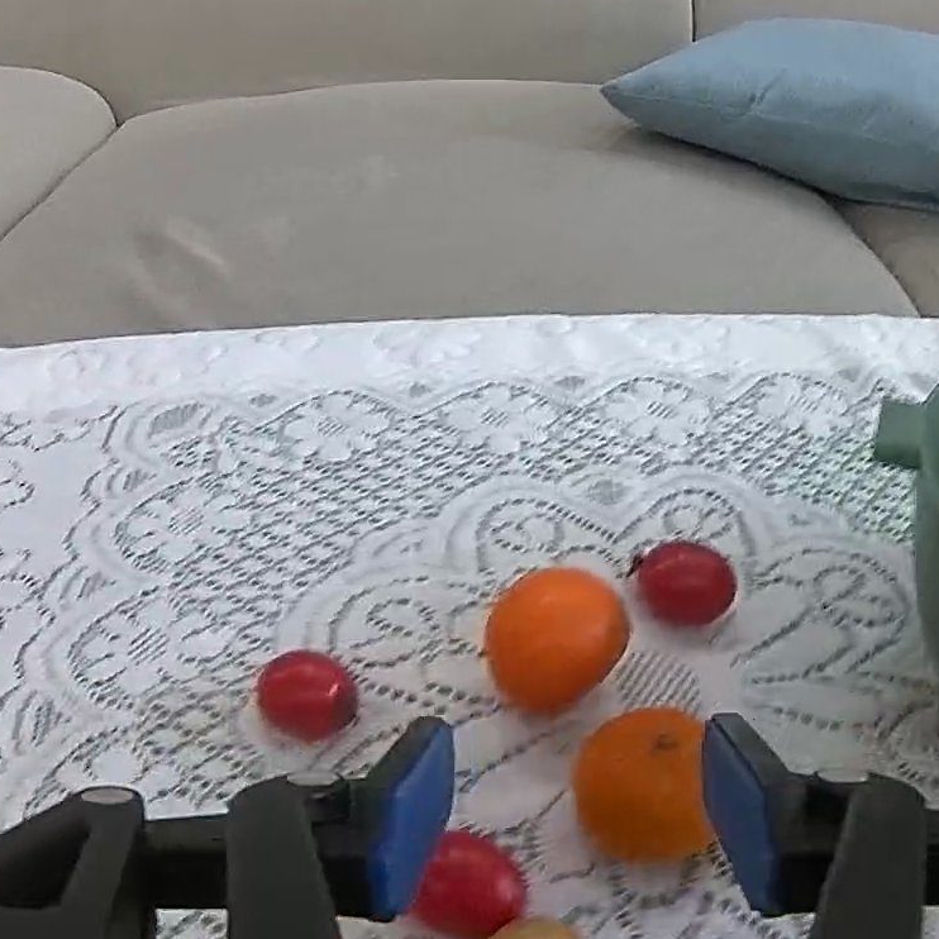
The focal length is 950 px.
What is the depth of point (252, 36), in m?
1.022
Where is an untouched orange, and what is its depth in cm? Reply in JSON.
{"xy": [644, 785], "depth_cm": 23.8}
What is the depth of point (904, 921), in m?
0.071
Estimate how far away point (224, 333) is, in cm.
50.7
